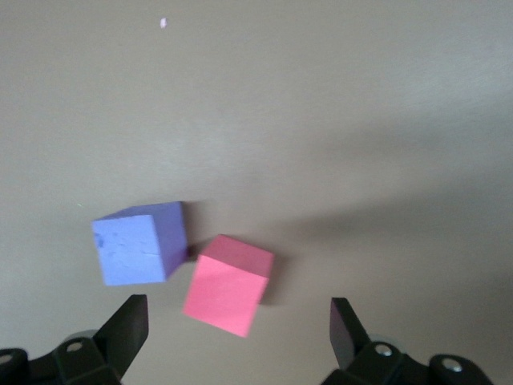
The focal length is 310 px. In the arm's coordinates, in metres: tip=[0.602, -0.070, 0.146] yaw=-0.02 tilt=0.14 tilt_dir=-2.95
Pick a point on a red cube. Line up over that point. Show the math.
Red cube: pixel (228, 284)
Spot straight below the gripper: (269, 240)
Offset right in the picture ~ -0.029 m
Offset up in the picture ~ -0.024 m
Picture right, in the arm's axes = (cos(yaw), sin(yaw)) = (cos(-0.02), sin(-0.02)) = (1.000, -0.020)
Picture up, in the arm's axes = (-sin(yaw), cos(yaw)) = (0.020, 1.000)
Move = offset right * picture right + offset up * picture up = -0.029 * (1.000, -0.020) + (-0.024) * (0.020, 1.000) = (-0.029, -0.023) m
Target = tip + move = (0.602, -0.070) + (-0.029, -0.023) = (0.573, -0.093) m
Length of the move = sqrt((-0.029)**2 + (-0.023)**2) = 0.037 m
Lined up already (within 0.02 m)? 0.037 >= 0.02, so no
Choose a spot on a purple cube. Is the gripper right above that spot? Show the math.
Purple cube: pixel (140, 243)
Spot straight below the gripper: (269, 240)
Offset right in the picture ~ -0.105 m
Offset up in the picture ~ 0.010 m
Picture right, in the arm's axes = (cos(yaw), sin(yaw)) = (cos(-0.02), sin(-0.02)) = (1.000, -0.020)
Picture up, in the arm's axes = (-sin(yaw), cos(yaw)) = (0.020, 1.000)
Move = offset right * picture right + offset up * picture up = -0.105 * (1.000, -0.020) + 0.010 * (0.020, 1.000) = (-0.105, 0.012) m
Target = tip + move = (0.602, -0.070) + (-0.105, 0.012) = (0.497, -0.058) m
Length of the move = sqrt((-0.105)**2 + 0.012**2) = 0.106 m
Lined up (within 0.02 m)? 0.106 >= 0.02, so no
